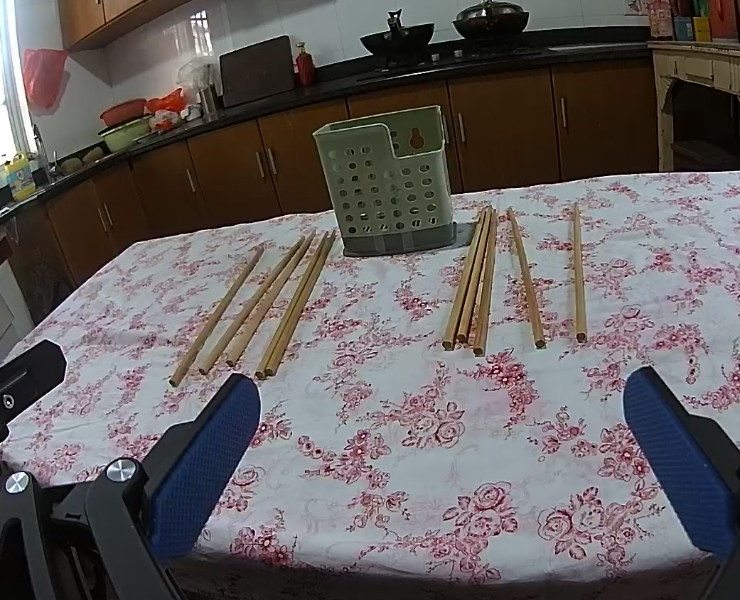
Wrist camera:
Q: Estimate the camera's range to the utensil holder near 384,186. Answer in meters. No need to be exact. Format: JSON
A: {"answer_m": 0.44}
Q: How far is the utensil holder near 384,186 located from the spot at 330,69 in meters? No need to be exact. Format: JSON
A: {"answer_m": 1.84}
Q: The spot at 393,243 is how far from the camera in meters? No need to be exact. Format: JSON
A: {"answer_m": 0.47}
Q: Quick one: depth of the spot at 179,312 in meters? No need to be exact. Format: JSON
A: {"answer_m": 0.47}
Q: Distance from the spot at 637,459 to the spot at 393,243 in meters? No need to be exact. Format: JSON
A: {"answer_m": 0.34}
